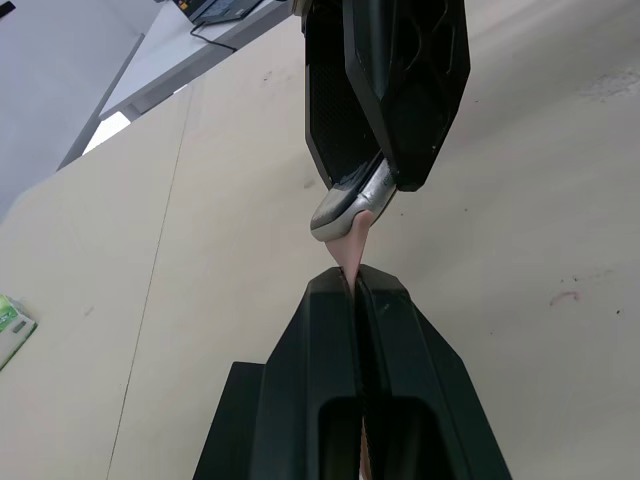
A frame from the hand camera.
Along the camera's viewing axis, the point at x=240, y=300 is twenty-five centimetres out.
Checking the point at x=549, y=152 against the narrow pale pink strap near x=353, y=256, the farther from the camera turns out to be the point at x=549, y=152.
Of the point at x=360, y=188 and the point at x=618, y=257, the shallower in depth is the point at x=360, y=188.
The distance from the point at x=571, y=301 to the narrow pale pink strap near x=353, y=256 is eleven centimetres.
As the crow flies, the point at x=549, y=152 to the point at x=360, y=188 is sixteen centimetres.
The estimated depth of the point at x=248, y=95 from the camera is forty-six centimetres.
